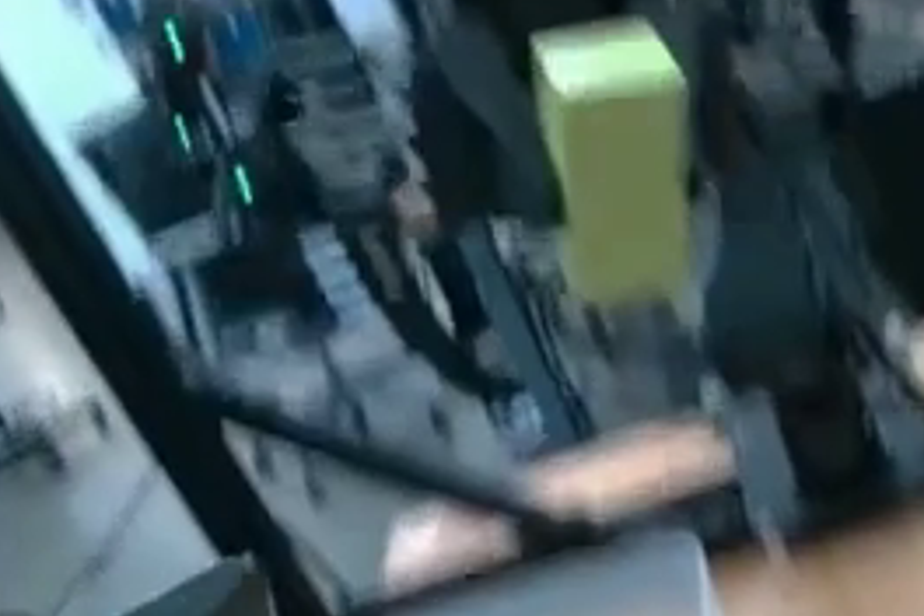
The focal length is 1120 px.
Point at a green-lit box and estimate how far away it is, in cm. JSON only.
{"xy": [607, 71], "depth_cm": 26.1}
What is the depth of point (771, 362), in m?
0.640
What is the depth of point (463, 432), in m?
2.712
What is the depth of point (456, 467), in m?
0.691
